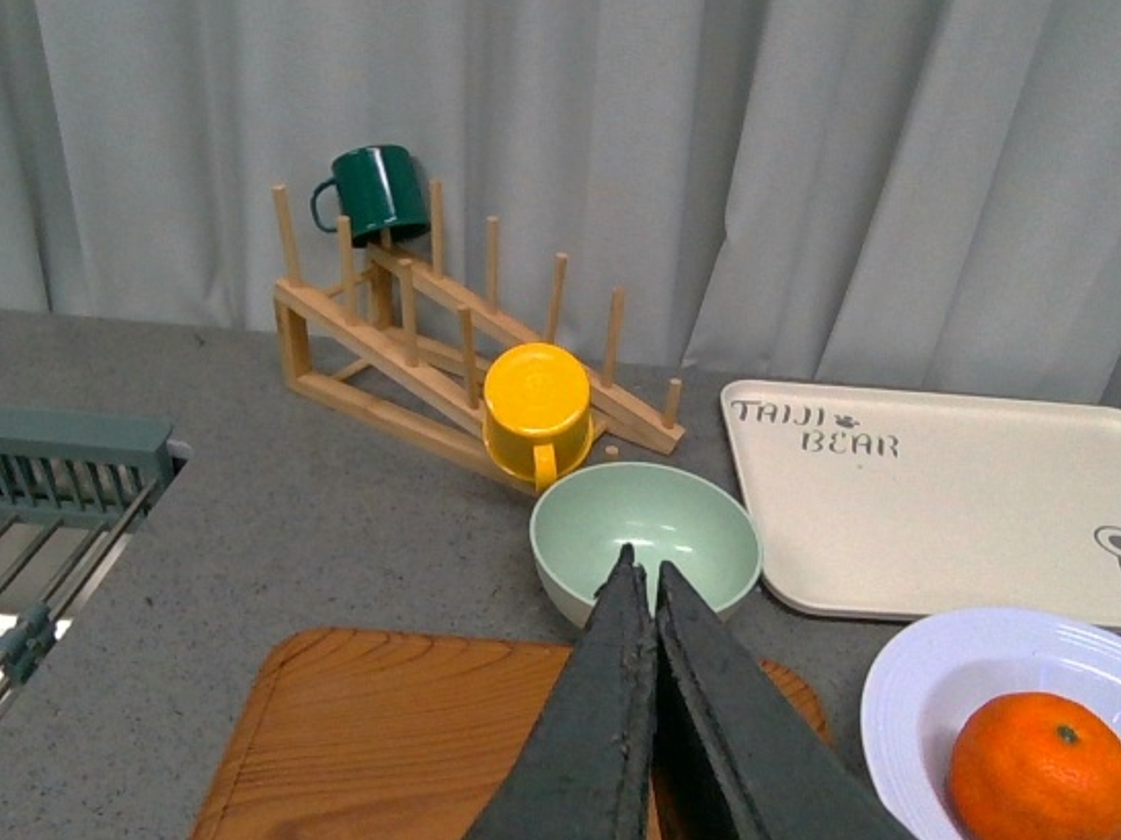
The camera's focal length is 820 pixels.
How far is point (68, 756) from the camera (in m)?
0.406
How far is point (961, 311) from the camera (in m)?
0.733
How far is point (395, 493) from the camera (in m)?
0.594
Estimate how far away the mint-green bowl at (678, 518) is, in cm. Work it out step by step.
Real size ≈ 13.4 cm
Edge pixels: (533, 547), (756, 537)
Size in the image = √((756 - 533)² + (547 - 537)²) = 223 px
Distance from the camera = focal length · real size / size in the image = 820 · 13.4 / 223 = 49.3 cm
